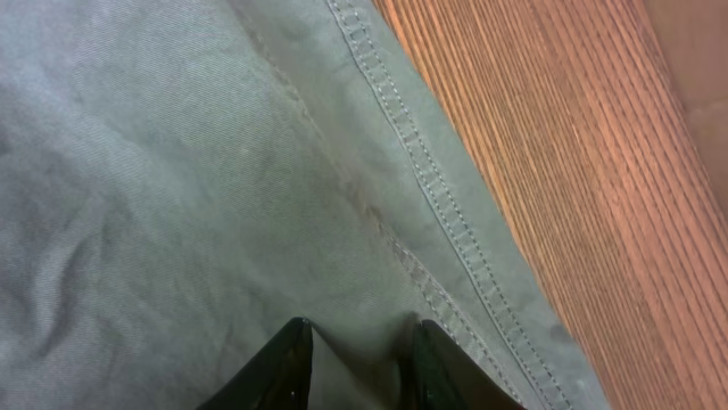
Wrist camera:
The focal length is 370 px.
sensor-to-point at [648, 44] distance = 0.210 m
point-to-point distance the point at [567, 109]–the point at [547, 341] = 0.113 m
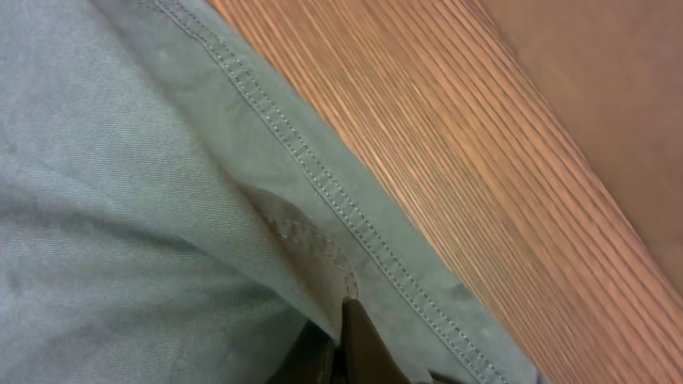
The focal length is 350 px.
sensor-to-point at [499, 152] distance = 0.205 m
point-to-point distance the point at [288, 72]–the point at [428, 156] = 0.089 m
